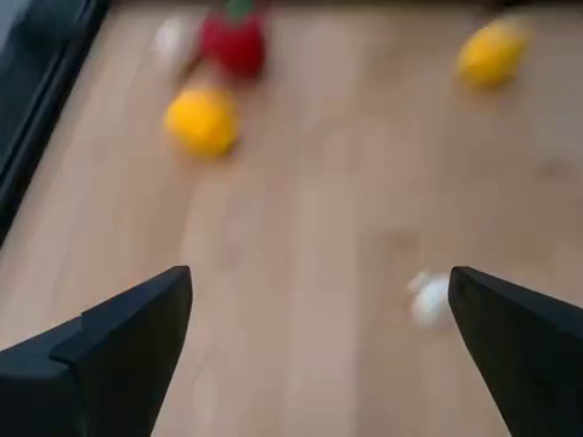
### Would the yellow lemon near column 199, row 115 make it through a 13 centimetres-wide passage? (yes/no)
Yes.

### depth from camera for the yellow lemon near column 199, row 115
32.9 centimetres.

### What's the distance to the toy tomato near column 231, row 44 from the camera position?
35.7 centimetres.

